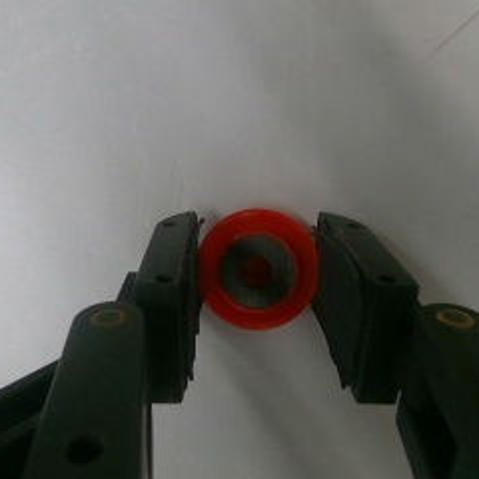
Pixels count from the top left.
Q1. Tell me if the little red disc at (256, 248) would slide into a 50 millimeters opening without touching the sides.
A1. Yes

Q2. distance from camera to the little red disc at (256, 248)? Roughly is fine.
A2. 4 inches

